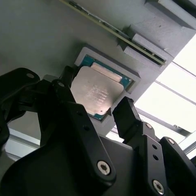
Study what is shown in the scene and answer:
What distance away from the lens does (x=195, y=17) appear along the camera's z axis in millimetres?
108

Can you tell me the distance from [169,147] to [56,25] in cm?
12.3

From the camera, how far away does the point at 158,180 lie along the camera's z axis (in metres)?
0.070

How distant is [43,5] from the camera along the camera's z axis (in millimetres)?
121

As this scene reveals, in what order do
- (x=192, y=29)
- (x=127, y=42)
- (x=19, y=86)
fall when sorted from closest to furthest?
(x=19, y=86)
(x=127, y=42)
(x=192, y=29)

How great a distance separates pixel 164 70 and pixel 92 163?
130 mm

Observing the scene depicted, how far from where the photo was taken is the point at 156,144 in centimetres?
9.9

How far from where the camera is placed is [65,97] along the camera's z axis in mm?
97

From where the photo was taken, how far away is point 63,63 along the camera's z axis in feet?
0.479

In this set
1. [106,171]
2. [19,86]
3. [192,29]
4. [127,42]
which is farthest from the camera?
[192,29]

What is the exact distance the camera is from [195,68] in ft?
0.527

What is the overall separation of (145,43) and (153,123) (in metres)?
0.109

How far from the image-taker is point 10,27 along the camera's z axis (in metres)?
0.128

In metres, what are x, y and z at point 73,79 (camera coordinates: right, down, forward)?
(-0.022, -0.016, 0.140)

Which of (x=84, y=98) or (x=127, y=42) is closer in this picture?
(x=127, y=42)

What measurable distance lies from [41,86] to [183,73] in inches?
5.30

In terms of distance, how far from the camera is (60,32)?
13.2cm

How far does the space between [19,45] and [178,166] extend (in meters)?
0.149

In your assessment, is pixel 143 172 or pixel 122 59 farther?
pixel 122 59

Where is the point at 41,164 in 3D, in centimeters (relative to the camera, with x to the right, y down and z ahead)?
(-2.1, 2.5, 5.9)

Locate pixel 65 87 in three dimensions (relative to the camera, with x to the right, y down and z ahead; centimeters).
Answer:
(-2.2, -0.7, 10.8)

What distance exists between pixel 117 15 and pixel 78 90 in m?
0.069

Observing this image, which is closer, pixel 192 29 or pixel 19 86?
pixel 19 86
